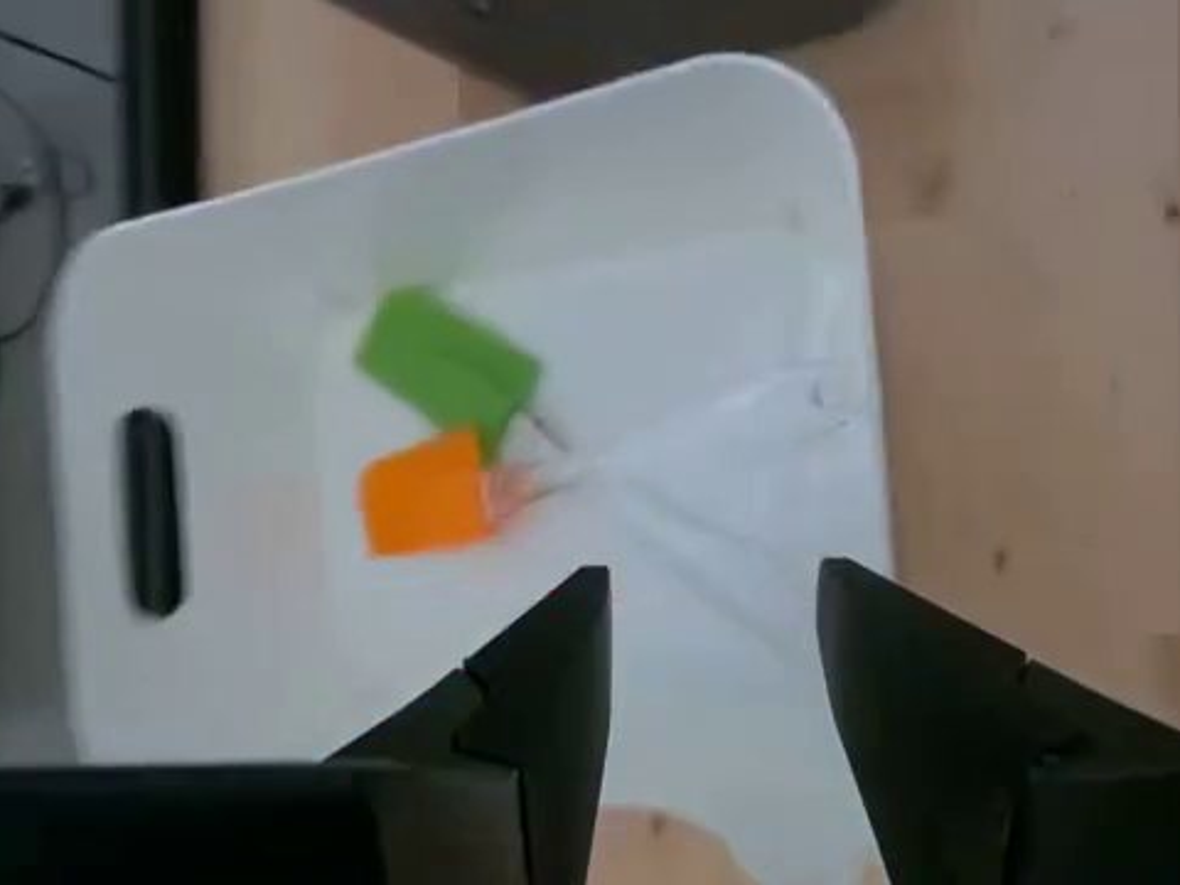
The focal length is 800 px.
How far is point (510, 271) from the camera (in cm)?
24.6
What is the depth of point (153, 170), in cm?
28.3
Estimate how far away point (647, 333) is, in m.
0.229
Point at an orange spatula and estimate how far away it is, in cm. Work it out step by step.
Pixel: (426, 500)
Edges: (419, 444), (435, 548)
Apparent size = √((435 - 419)² + (548 - 444)²) = 105 px
Actual size ≈ 3.3 cm
Distance from the camera = focal length × actual size / apparent size = 800 × 3.3 / 105 = 25.1 cm
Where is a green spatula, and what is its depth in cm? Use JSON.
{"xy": [446, 369], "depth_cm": 25.2}
